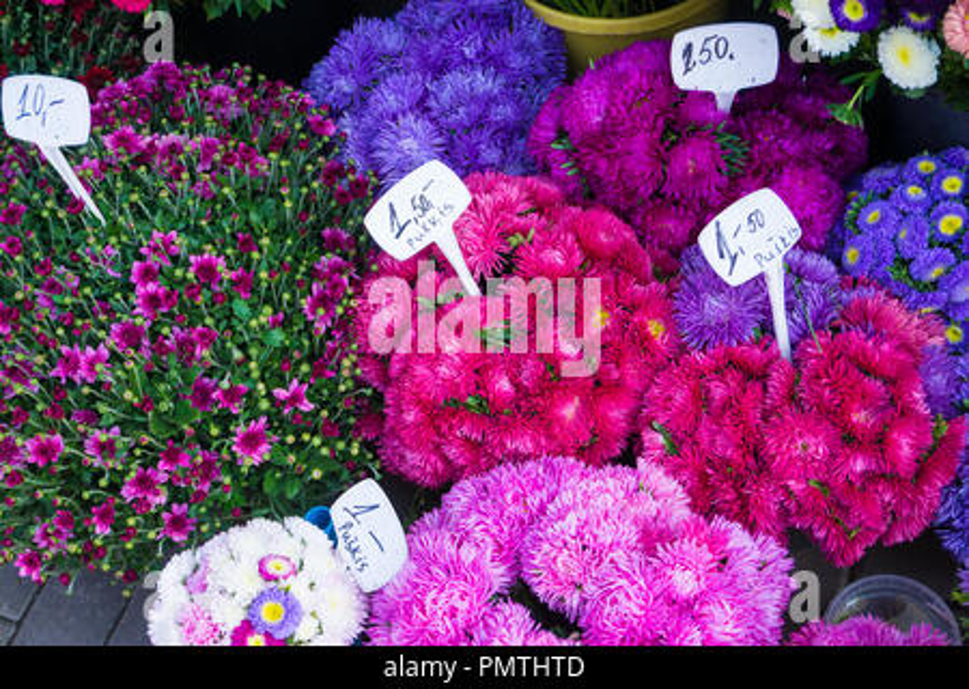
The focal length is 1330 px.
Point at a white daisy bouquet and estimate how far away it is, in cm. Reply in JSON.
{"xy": [259, 591], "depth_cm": 89.8}
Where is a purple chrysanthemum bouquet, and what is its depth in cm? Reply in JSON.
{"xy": [580, 567], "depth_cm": 88.6}
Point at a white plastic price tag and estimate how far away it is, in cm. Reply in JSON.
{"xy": [754, 248], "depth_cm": 96.8}
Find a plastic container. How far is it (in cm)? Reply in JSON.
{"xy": [894, 606], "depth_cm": 105.6}
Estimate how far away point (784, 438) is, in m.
0.964
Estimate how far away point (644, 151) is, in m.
1.104
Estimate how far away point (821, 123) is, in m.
1.147
